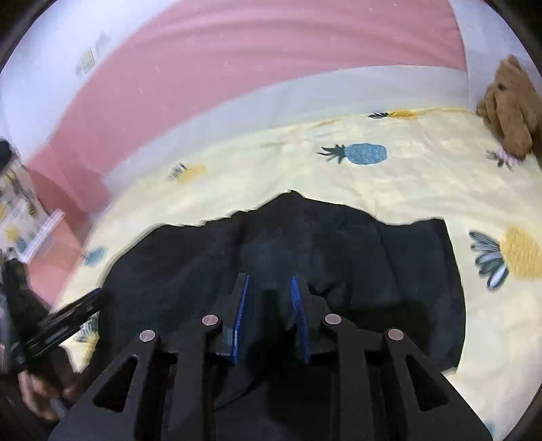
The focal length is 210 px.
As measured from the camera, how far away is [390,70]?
0.437m

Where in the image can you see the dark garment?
(389, 264)

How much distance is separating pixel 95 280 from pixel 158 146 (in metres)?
0.545

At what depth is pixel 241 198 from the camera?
44.2 centimetres

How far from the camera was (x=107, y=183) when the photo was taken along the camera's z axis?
2.682 ft

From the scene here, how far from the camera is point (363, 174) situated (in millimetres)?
377

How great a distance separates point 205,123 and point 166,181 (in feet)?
0.803

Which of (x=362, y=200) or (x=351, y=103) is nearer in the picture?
(x=362, y=200)

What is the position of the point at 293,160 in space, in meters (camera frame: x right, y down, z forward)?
(0.061, -0.160, 0.493)

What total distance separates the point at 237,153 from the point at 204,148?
0.170 metres

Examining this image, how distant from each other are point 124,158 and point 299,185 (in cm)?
80.1

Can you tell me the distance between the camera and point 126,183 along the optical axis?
810mm

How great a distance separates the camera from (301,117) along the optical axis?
599 millimetres

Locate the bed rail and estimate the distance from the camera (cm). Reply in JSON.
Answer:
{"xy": [338, 91], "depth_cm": 52.4}

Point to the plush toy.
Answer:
(508, 108)

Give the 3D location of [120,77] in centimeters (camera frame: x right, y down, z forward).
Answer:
(-56.4, -56.5, 48.0)

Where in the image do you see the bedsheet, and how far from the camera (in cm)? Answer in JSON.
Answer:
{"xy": [406, 176], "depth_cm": 33.3}

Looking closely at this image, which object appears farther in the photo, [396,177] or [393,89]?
[393,89]

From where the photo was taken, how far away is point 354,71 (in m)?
0.468

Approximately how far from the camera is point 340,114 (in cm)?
57.6

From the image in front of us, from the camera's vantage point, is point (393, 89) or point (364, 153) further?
point (393, 89)
